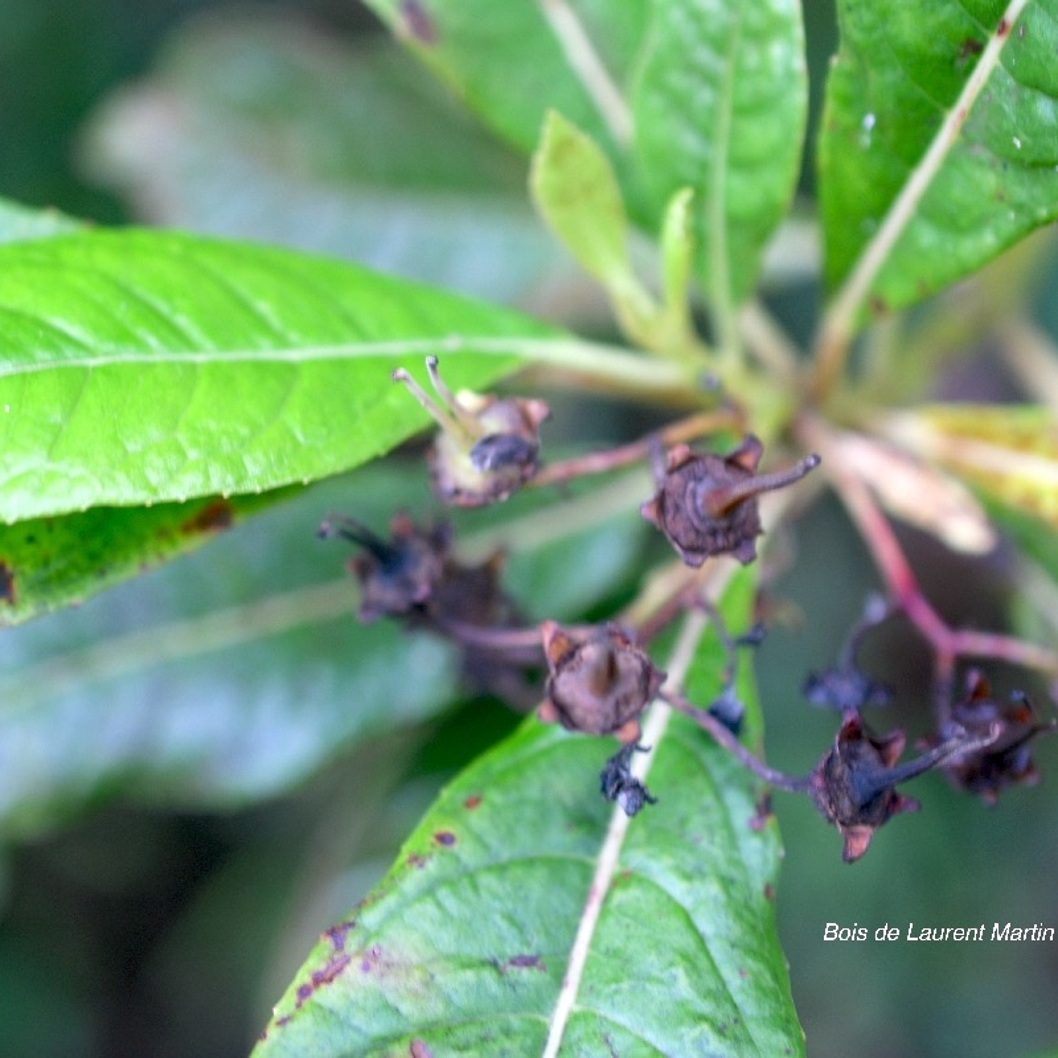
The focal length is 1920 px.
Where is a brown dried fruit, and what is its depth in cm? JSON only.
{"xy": [872, 779], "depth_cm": 10.1}
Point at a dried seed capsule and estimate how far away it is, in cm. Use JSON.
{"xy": [714, 500], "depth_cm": 10.3}
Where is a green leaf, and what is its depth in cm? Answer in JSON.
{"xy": [195, 673], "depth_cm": 14.6}
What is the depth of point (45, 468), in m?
0.098
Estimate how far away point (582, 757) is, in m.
0.112
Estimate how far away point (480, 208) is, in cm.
18.5
